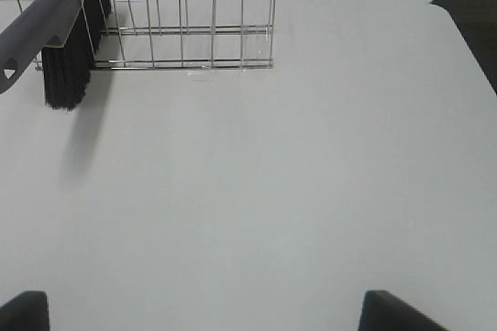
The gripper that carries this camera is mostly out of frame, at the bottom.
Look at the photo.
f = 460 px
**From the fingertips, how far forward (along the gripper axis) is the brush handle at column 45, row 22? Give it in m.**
0.37 m

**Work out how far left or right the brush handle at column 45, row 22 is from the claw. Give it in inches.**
6 in left

